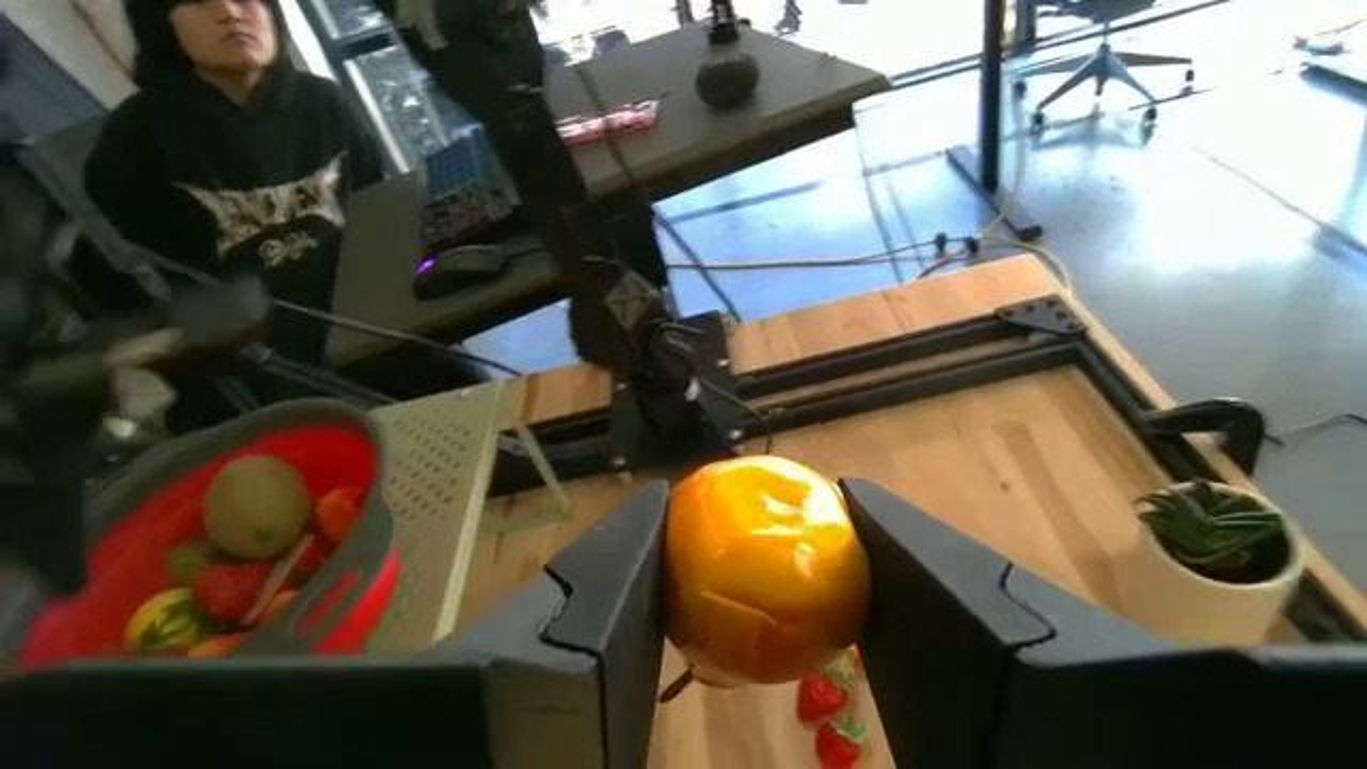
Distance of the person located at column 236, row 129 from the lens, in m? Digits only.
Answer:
1.209
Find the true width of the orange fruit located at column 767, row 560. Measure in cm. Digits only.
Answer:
2.6
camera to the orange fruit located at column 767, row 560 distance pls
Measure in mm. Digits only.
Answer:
84
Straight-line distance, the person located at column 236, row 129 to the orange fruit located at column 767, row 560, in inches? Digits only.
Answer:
57.9
